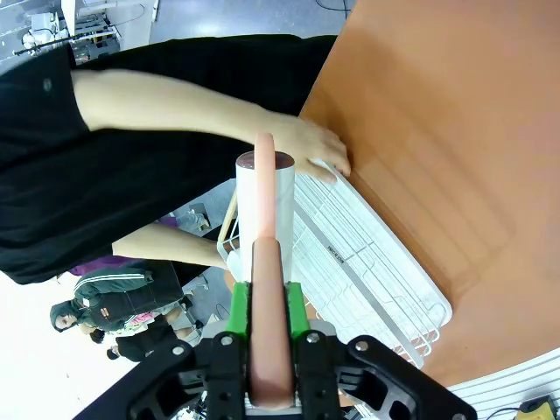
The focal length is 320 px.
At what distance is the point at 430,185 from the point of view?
1.389 feet

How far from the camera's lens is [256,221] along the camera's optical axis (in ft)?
0.616

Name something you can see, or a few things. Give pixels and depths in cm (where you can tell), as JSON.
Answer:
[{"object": "reddish-brown table", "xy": [455, 131], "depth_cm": 36.4}, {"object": "white wire dish rack", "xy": [376, 263]}]

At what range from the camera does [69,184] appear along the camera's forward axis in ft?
1.263

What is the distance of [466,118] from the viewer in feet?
1.130

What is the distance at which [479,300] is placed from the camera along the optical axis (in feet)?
1.355

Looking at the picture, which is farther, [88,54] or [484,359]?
[88,54]

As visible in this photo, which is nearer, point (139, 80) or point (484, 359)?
point (139, 80)

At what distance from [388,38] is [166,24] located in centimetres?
273.4

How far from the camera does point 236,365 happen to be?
0.096 m

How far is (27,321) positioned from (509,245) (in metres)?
5.521

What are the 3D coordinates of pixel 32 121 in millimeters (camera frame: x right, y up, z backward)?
(-324, 126, -308)

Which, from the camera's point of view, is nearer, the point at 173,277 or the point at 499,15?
the point at 499,15

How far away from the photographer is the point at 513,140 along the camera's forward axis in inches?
12.00

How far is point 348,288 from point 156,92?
20.12 inches

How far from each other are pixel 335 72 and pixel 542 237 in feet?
1.307

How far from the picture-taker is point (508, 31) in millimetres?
251

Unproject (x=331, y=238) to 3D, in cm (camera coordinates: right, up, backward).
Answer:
(9.8, -4.0, -60.5)
